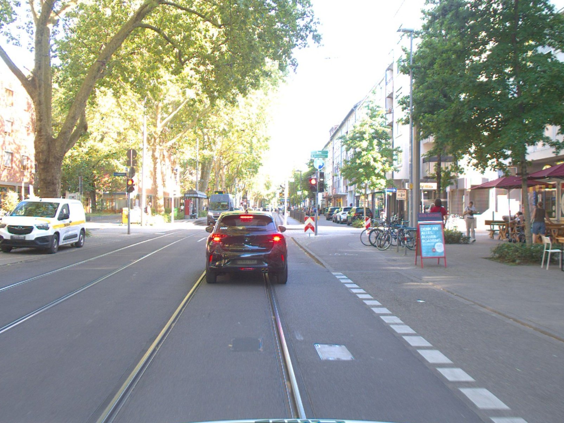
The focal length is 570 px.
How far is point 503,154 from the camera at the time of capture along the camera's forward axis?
1775cm

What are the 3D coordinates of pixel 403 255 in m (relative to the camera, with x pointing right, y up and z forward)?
(3.77, -1.31, 17.77)

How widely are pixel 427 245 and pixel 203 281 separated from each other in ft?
21.0

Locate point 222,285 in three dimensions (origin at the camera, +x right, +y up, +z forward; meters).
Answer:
(-1.19, -1.40, 11.31)

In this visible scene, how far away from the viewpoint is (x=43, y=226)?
18.7 m

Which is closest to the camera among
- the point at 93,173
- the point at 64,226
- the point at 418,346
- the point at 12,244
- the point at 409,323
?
the point at 418,346

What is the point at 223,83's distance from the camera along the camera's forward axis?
87.9 feet

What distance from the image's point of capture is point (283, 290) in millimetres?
10685

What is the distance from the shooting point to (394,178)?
54.1 meters

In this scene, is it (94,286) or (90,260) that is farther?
(90,260)

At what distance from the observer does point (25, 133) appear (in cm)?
6026

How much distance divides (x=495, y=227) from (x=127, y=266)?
2398cm

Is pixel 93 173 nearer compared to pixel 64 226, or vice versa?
pixel 64 226

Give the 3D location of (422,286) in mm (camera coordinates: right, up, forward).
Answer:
(2843, -1446, 11565)

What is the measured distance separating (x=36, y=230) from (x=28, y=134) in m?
47.5

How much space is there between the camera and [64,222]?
1987cm

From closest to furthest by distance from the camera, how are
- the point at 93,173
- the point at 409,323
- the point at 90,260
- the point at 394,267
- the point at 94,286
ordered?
the point at 409,323
the point at 94,286
the point at 394,267
the point at 90,260
the point at 93,173

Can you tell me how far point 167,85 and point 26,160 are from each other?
90.4 ft

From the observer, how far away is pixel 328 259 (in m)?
16.5

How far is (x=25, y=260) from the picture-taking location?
16656 millimetres

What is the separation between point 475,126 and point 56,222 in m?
13.9

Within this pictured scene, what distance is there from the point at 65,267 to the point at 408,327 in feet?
33.2

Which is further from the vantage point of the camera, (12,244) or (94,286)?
(12,244)
